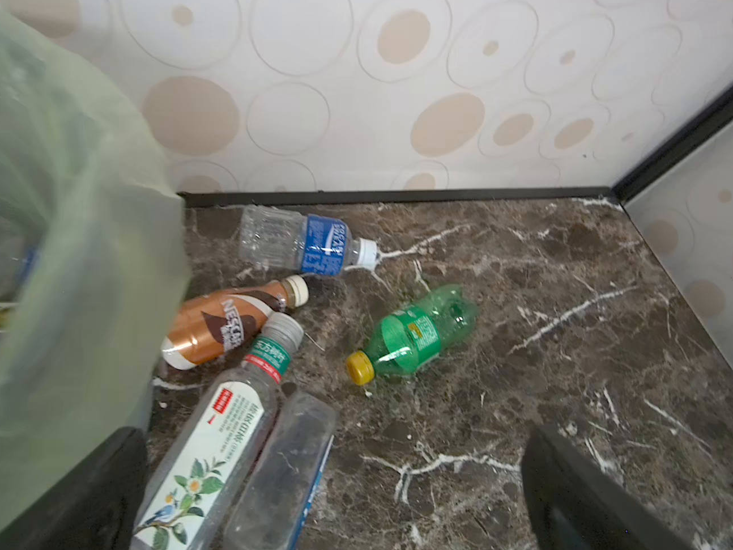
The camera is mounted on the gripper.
If the brown NESCAFE bottle at (221, 320) rolls and bumps the green bottle at (421, 329), does the green bottle at (421, 329) get pushed right or left as the camera sees it?
right
If a finger tracing straight across the picture must touch the green bottle at (421, 329) before the brown NESCAFE bottle at (221, 320), does it start from the left or right?
right
